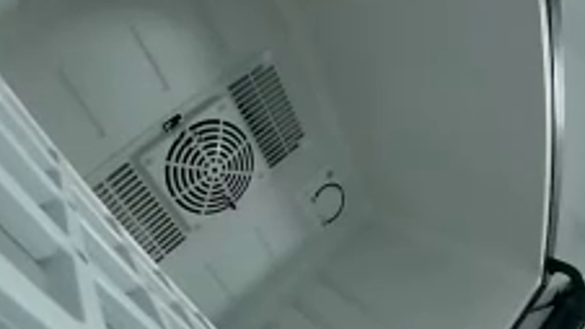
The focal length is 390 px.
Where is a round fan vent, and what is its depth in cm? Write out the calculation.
Location: (208, 159)
Endpoints: (209, 117), (209, 213)
Span in pixels = 213 − 117 = 96 px
Actual span ≈ 8.2 cm
Depth = focal length × actual span / span in pixels = 390 × 8.2 / 96 = 33.3 cm
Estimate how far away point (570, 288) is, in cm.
29.8
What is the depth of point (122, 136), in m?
0.276
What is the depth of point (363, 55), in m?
0.290
